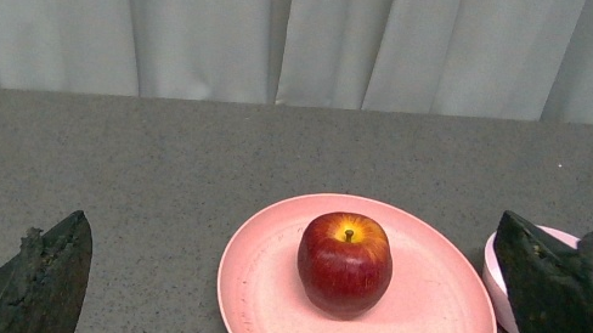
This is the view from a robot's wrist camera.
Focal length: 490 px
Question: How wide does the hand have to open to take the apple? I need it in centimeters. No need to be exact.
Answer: 7

